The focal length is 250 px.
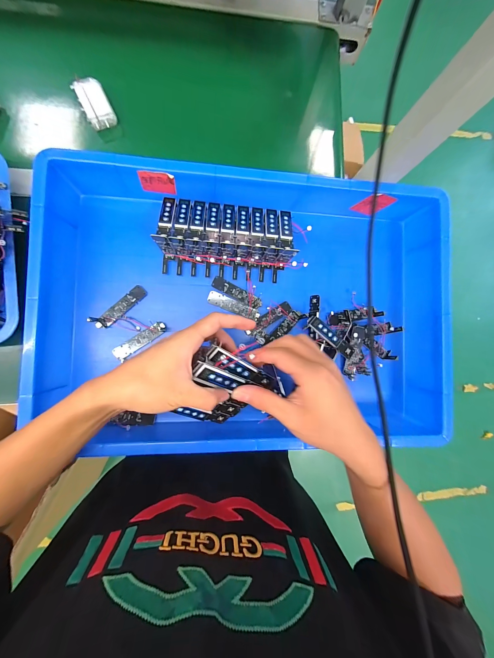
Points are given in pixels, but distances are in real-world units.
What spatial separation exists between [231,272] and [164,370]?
0.21 metres

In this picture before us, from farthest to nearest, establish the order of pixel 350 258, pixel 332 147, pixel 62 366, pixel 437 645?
1. pixel 332 147
2. pixel 350 258
3. pixel 62 366
4. pixel 437 645

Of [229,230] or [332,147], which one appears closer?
[229,230]

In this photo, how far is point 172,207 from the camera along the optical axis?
0.34 m

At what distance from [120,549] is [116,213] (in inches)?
16.99

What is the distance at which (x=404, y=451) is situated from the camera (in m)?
1.80

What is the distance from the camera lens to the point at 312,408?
8.66 inches

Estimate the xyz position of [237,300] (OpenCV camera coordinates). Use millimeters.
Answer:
(-14, -44, 377)

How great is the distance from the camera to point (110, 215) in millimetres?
391

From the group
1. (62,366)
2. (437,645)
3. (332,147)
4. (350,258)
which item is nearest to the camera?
(437,645)

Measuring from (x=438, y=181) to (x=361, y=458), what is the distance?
1.90 metres

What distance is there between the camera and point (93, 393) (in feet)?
0.70

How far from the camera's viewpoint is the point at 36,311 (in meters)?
0.29

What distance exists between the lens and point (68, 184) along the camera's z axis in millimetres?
337

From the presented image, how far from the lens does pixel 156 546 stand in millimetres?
223

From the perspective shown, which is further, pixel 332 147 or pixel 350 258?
pixel 332 147

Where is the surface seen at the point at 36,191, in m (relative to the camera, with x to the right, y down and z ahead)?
(-0.250, -0.164, 0.295)

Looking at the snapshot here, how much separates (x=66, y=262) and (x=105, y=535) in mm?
326

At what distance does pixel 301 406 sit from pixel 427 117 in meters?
0.32

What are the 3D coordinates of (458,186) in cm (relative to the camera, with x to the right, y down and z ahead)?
(123.4, -83.4, 145.2)

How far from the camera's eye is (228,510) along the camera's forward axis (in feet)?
0.93

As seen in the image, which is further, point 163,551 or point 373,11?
point 373,11

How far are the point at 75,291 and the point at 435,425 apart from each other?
0.54 metres
